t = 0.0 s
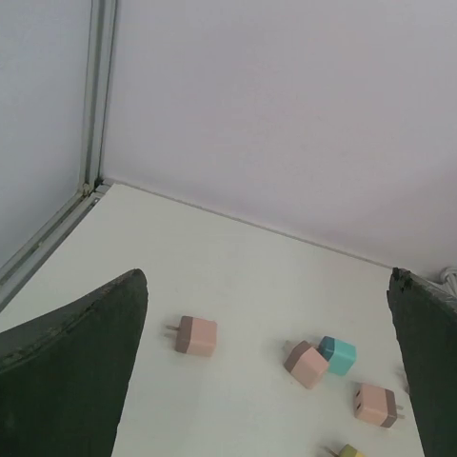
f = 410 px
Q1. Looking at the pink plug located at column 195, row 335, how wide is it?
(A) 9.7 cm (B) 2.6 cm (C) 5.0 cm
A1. (C)

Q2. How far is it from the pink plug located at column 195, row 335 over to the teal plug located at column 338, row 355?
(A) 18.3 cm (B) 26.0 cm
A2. (A)

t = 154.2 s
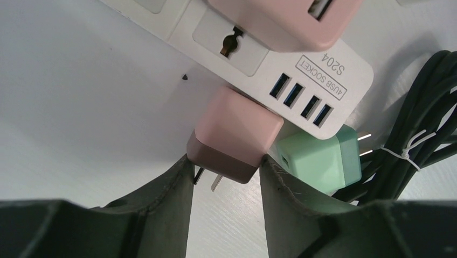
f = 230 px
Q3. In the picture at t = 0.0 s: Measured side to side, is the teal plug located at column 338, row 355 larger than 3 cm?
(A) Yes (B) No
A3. (A)

